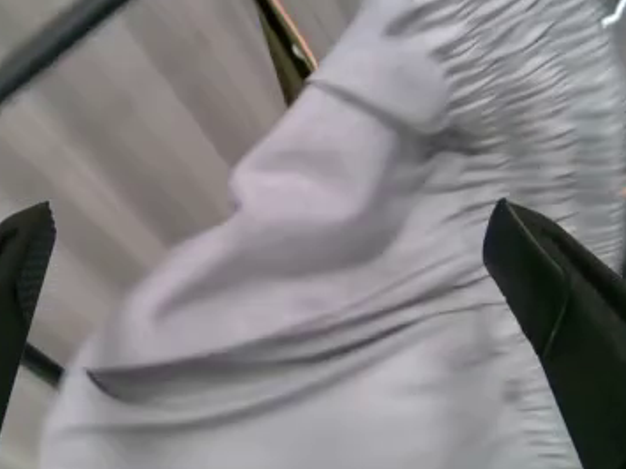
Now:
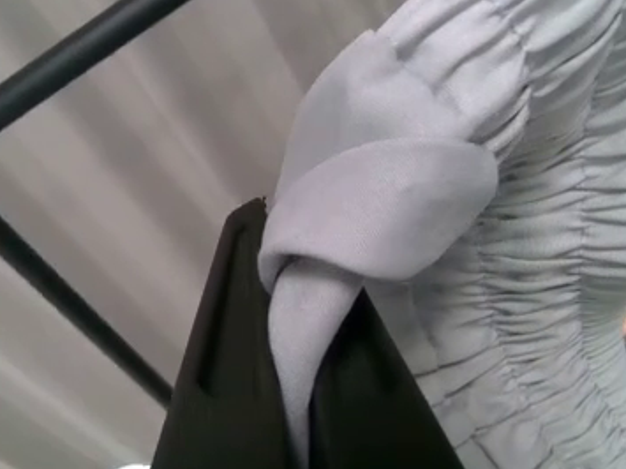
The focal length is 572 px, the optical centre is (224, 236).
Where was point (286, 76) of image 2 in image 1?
[169, 94]
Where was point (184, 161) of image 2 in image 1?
[82, 185]
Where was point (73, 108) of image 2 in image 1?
out of view
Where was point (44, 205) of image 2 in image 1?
out of view
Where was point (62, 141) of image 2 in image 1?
out of view
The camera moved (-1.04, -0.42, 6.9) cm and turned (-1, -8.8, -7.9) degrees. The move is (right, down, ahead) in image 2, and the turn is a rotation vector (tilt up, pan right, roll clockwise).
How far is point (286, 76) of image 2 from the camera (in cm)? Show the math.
In image 1: (169, 94)
Lens distortion: small
With the camera's turn undone = (169, 94) rotated by (1, 8.8, 7.9) degrees = (278, 83)
Disparity in x = 278 - 286 = -8 px, too small to triangulate
Estimated depth ≈ 108.8 cm
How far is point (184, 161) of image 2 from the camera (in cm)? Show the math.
In image 1: (82, 185)
Lens distortion: small
With the camera's turn undone = (82, 185) rotated by (1, 8.8, 7.9) degrees = (181, 164)
Disparity in x = 181 - 184 = -3 px, too small to triangulate
Estimated depth ≈ 112.5 cm
